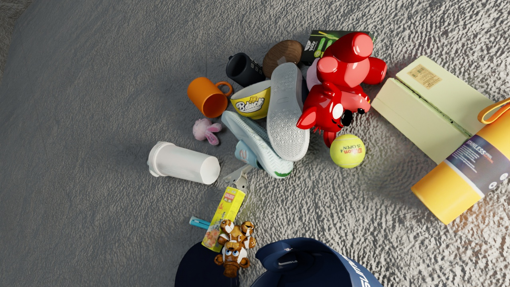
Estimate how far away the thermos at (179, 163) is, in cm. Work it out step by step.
Edge pixels: (148, 157), (220, 168)
Physical span across the view ≈ 19.5 cm
Span in pixels = √((220 − 148)² + (168 − 157)²) = 73 px
Focal length ≈ 370 px
Depth = focal length × physical span / span in pixels = 370 × 19.5 / 73 = 98.8 cm
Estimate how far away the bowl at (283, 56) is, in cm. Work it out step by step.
Edge pixels: (262, 66), (302, 46)
Physical span across the view ≈ 11.0 cm
Span in pixels = √((302 − 262)² + (66 − 46)²) = 45 px
Depth = focal length × physical span / span in pixels = 370 × 11.0 / 45 = 90.4 cm
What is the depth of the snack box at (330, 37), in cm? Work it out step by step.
Edge pixels: (300, 62), (370, 32)
Physical span across the view ≈ 17.0 cm
Span in pixels = √((370 − 300)² + (62 − 32)²) = 76 px
Depth = focal length × physical span / span in pixels = 370 × 17.0 / 76 = 82.8 cm
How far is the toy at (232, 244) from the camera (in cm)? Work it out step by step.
Edge pixels: (243, 222), (233, 277)
Physical span across the view ≈ 12.2 cm
Span in pixels = √((243 − 233)² + (277 − 222)²) = 56 px
Depth = focal length × physical span / span in pixels = 370 × 12.2 / 56 = 80.6 cm
